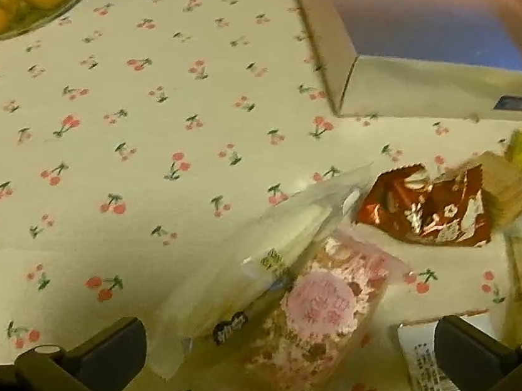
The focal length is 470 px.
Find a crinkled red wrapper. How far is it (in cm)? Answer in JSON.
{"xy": [417, 208], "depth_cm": 21.6}
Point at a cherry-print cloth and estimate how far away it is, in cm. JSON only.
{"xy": [2, 197], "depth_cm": 22.3}
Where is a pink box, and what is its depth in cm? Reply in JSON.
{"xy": [417, 25], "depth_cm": 35.5}
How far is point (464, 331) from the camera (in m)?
0.124
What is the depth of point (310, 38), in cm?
32.3
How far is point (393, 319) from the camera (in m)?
0.214
